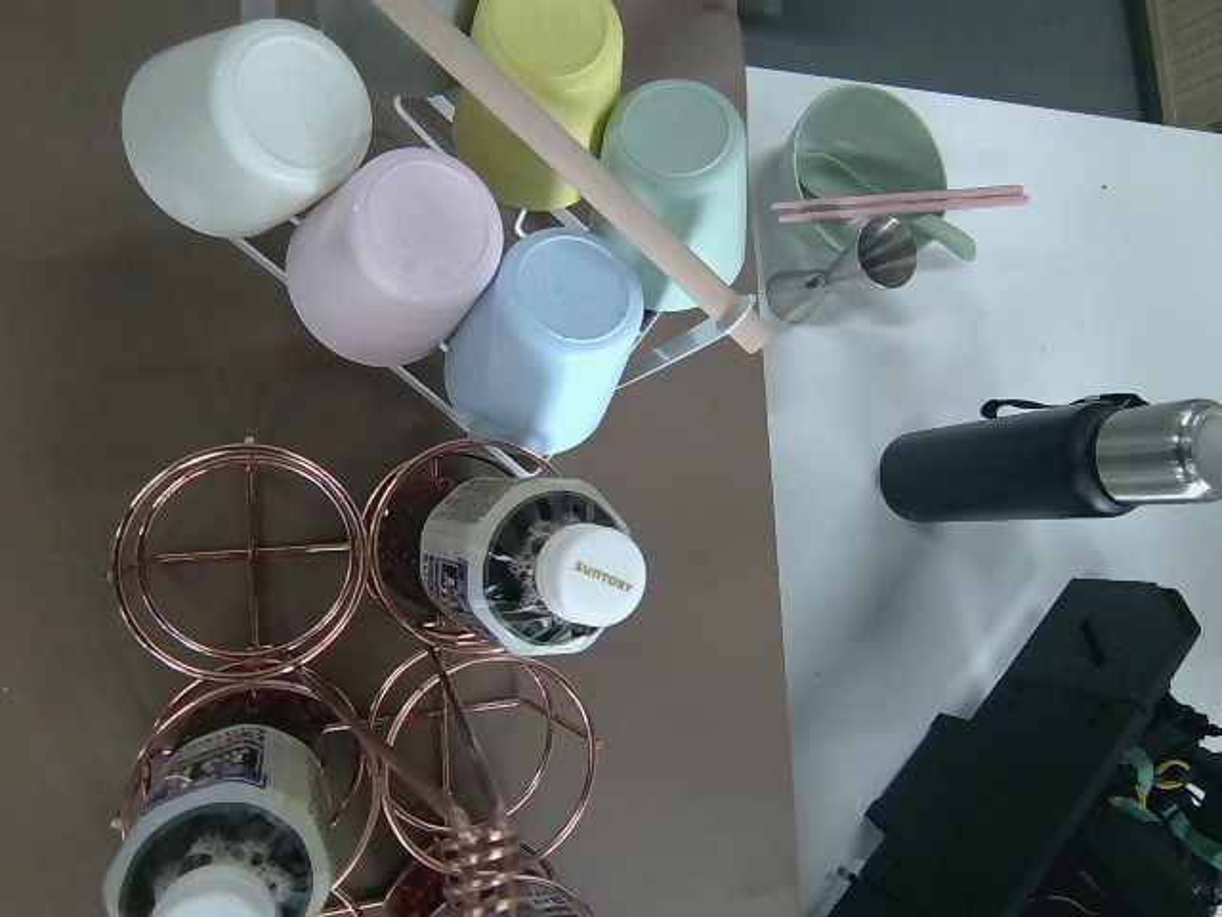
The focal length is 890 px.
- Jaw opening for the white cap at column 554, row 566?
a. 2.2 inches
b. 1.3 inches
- b.
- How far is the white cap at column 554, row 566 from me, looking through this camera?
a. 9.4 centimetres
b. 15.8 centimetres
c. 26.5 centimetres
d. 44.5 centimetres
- c.
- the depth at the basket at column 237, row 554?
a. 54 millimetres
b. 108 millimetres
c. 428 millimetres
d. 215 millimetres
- c.
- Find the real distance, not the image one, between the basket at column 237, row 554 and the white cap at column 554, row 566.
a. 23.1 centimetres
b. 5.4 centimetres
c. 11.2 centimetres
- a.
